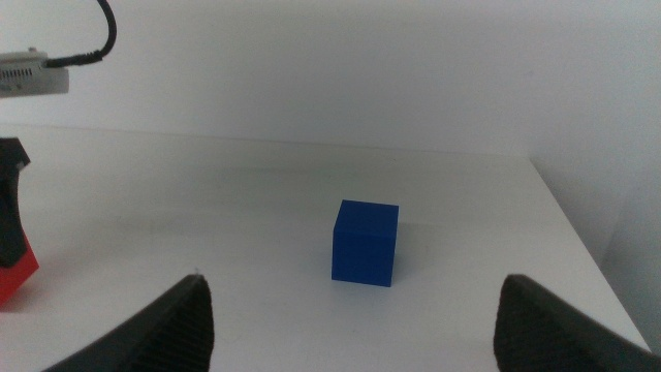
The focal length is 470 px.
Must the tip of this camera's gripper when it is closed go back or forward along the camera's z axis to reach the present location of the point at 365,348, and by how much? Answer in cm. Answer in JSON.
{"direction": "forward", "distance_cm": 20.5}

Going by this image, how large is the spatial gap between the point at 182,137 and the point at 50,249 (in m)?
0.269

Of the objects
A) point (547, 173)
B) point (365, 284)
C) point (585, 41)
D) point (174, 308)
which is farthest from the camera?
point (547, 173)

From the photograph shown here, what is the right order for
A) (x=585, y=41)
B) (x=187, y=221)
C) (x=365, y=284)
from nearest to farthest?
(x=365, y=284), (x=187, y=221), (x=585, y=41)

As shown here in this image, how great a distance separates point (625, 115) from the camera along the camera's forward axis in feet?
1.906

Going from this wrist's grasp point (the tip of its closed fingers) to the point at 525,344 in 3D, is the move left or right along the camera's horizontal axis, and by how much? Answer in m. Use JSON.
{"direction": "right", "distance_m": 0.037}

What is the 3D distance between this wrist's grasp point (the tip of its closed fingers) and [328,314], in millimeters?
244

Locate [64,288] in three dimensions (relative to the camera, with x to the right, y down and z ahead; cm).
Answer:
(-20.4, 7.9, 36.9)

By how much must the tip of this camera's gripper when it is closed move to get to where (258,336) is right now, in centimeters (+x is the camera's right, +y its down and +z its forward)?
(-5.3, 7.3, 21.3)

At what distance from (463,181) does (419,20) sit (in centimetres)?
19.9

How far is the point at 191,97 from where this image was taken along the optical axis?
24.73 inches

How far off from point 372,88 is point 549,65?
0.702ft

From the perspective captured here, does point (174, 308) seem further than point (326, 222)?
No

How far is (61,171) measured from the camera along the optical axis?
1.815ft

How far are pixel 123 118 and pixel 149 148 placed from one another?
0.074 m

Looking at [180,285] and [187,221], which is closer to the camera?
[180,285]

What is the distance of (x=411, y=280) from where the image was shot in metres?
0.392

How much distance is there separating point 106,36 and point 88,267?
0.343 m

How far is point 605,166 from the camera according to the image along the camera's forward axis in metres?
0.613

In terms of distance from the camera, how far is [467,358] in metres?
0.320

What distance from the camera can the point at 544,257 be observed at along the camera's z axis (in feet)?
1.395

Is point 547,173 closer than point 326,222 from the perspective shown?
No

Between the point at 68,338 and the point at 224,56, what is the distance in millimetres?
390

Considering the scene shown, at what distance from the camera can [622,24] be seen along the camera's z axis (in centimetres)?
53.7

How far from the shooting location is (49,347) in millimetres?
316

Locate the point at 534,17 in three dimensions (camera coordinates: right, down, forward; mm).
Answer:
(244, -199, 544)

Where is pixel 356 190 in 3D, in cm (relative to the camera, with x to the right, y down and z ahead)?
(3.8, 0.3, 53.2)
